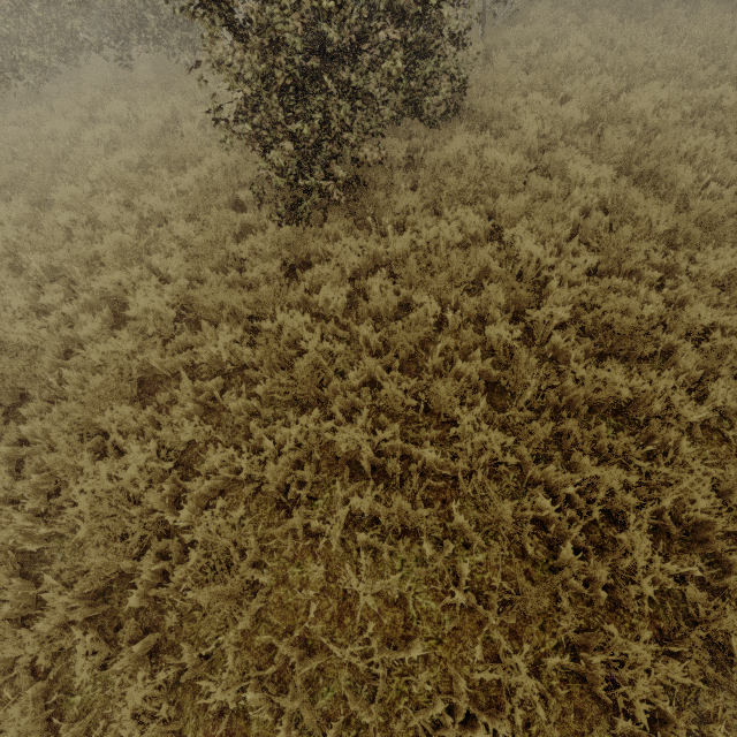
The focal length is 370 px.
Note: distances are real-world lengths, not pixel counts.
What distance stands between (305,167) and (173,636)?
5679 mm

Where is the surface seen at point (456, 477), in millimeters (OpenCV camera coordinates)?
(929, 1147, 3885)

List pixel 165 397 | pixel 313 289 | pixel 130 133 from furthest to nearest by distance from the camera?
pixel 130 133 → pixel 313 289 → pixel 165 397

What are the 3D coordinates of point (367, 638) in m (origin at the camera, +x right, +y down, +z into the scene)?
(0.00, 2.33, 3.18)

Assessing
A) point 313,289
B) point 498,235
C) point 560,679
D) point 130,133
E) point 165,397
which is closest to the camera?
point 560,679

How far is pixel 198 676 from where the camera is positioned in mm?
3090

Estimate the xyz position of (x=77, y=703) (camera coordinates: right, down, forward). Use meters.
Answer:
(-2.44, 2.80, 3.09)

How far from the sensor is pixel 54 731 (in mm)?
2998

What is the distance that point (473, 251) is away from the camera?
532cm

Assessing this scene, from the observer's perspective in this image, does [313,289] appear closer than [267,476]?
No

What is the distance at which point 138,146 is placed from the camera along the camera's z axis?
7.46 m

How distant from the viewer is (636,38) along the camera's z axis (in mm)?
8453

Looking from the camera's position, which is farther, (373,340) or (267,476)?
(373,340)

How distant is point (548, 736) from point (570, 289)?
445 centimetres

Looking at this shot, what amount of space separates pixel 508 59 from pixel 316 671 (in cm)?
1241

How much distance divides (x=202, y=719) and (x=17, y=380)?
4.37 m

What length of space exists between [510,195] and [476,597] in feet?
20.0

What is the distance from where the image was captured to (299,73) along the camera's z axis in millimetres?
4434

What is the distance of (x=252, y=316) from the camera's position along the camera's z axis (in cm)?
539

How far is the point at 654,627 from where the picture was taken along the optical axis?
3.07m

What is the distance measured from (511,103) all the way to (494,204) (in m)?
3.47

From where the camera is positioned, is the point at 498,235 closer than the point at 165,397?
No

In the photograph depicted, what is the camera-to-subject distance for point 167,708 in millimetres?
2846
